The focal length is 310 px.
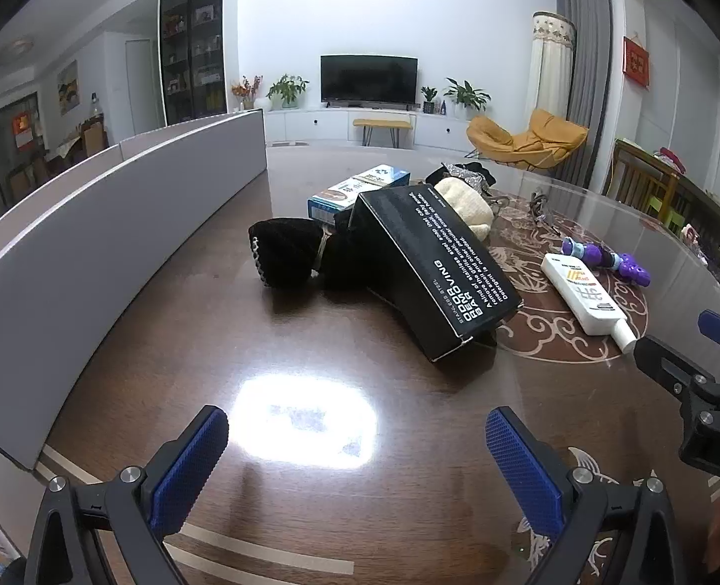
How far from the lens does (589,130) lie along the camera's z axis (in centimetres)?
167.4

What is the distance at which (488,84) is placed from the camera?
7.287 feet

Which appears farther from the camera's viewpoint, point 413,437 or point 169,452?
point 413,437

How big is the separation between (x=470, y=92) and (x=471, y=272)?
2989mm

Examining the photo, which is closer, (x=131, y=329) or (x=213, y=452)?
(x=213, y=452)

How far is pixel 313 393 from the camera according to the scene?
6.07 inches

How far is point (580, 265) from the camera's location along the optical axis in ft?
0.748

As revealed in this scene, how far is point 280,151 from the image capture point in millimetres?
562

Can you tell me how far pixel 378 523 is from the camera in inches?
4.03

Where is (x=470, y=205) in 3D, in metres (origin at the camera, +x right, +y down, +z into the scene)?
(0.087, -0.070, 0.227)

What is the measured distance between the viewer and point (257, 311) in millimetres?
199

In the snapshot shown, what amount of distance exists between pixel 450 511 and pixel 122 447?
0.568 ft

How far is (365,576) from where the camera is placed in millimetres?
83

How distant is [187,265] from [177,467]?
213mm

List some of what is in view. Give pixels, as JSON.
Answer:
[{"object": "low grey panel", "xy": [88, 254]}]

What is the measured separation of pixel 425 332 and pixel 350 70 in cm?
306.8

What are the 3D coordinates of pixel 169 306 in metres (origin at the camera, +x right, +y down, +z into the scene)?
(-0.145, 0.008, 0.201)

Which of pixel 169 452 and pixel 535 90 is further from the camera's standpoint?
pixel 535 90
